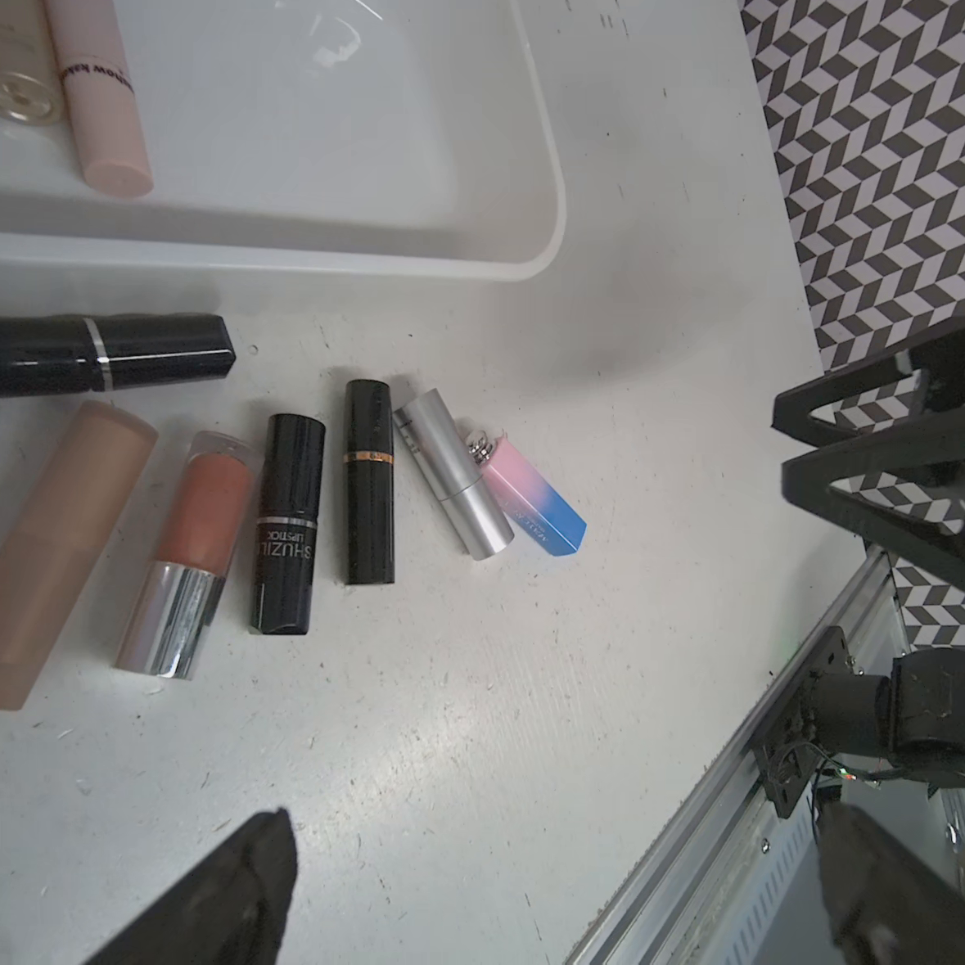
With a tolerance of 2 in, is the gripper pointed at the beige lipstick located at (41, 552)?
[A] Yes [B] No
B
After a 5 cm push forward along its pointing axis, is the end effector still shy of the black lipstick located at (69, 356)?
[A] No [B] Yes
B
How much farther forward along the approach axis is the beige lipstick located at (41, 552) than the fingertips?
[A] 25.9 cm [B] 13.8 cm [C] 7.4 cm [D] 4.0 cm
C
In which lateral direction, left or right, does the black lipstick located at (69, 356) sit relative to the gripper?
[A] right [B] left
B
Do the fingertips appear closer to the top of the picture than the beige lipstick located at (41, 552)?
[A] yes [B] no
B
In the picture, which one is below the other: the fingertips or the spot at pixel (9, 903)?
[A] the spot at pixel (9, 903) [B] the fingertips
A
